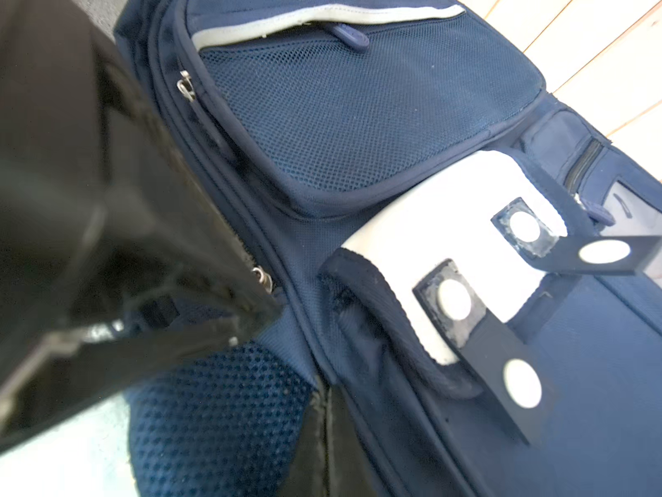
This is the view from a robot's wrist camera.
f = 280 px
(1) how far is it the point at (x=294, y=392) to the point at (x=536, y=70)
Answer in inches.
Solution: 10.7 inches
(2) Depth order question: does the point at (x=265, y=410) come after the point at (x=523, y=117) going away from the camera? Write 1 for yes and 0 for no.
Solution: 0
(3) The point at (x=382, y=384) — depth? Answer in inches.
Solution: 3.9 inches
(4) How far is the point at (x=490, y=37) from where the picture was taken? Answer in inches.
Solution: 8.6 inches
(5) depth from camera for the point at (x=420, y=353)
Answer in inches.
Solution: 3.8 inches
